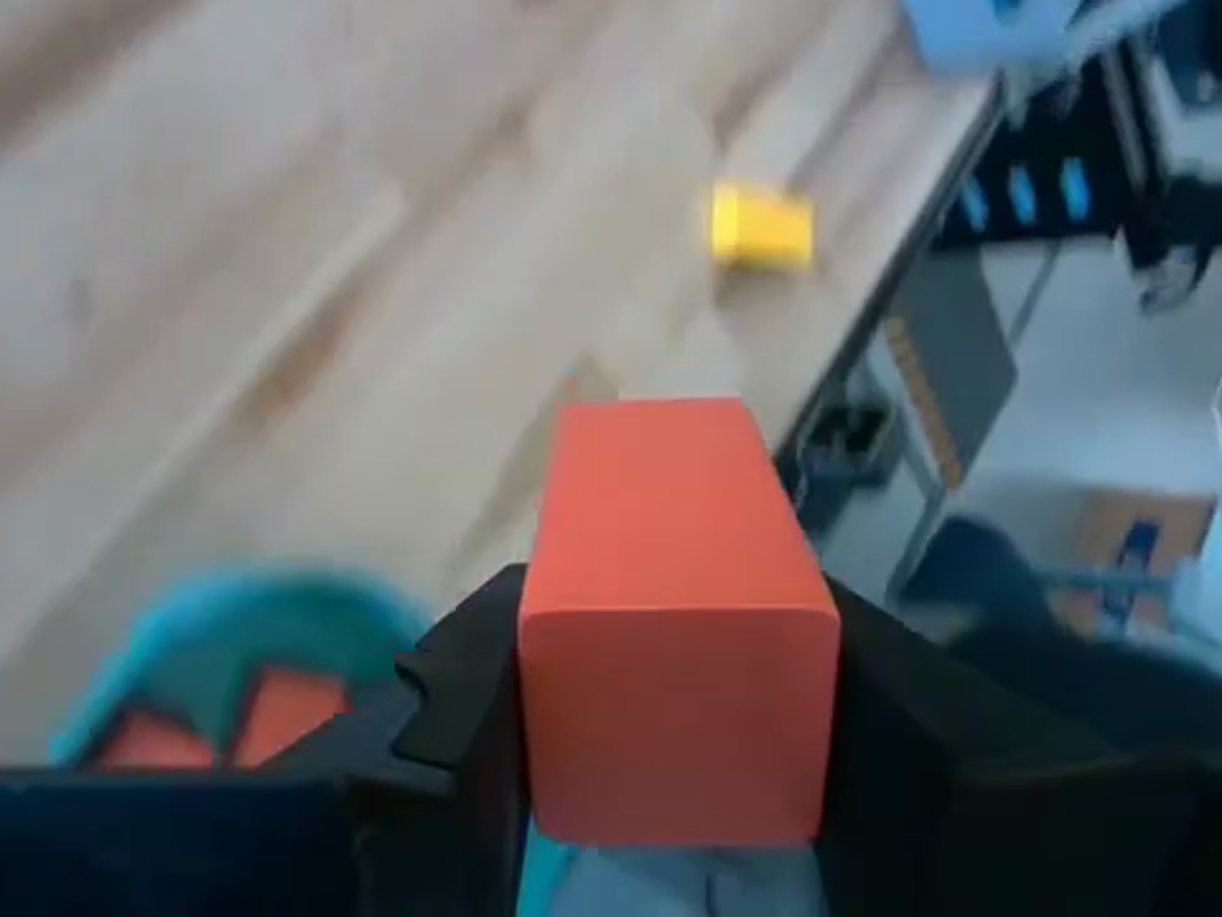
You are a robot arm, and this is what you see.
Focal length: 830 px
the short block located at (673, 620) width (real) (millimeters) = 30
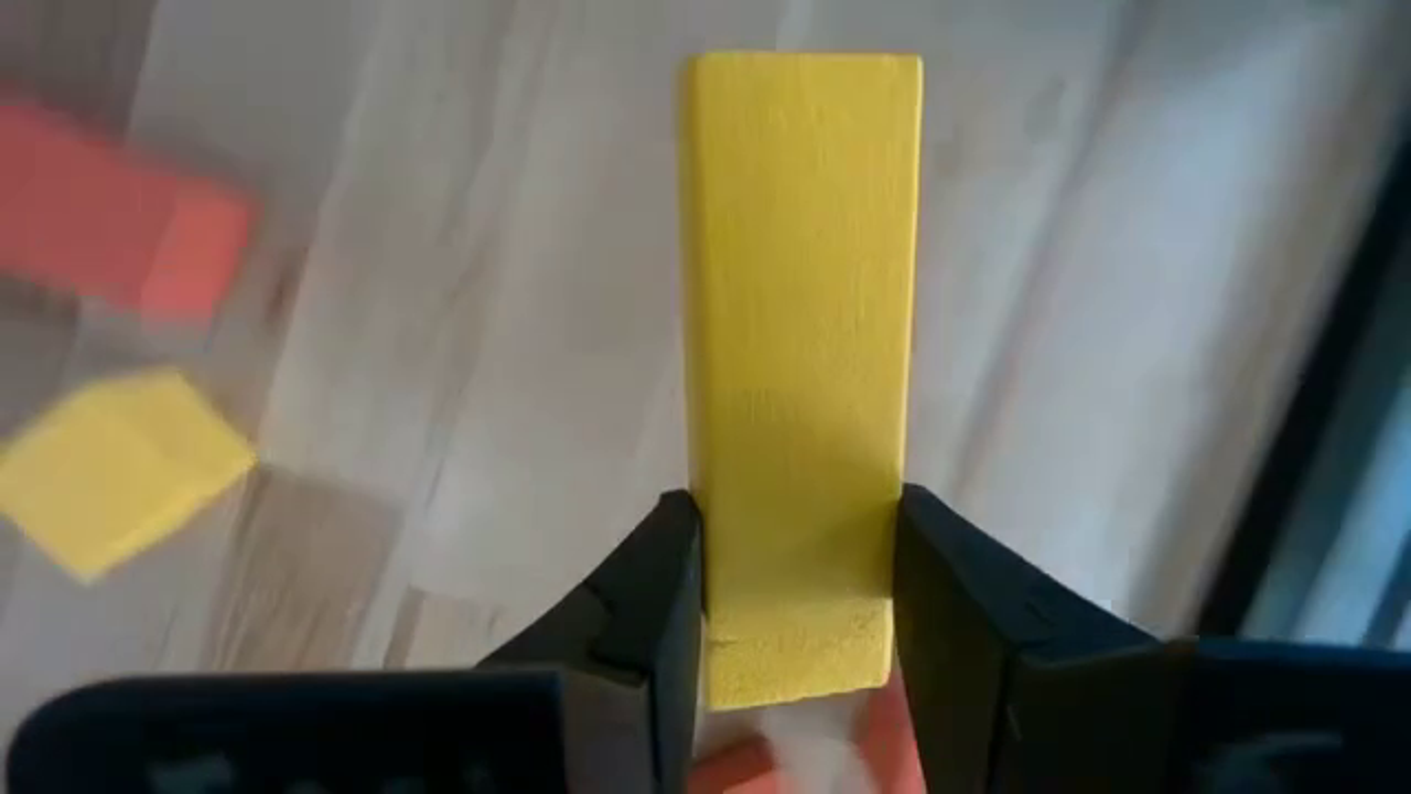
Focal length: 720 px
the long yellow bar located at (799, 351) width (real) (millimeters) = 29
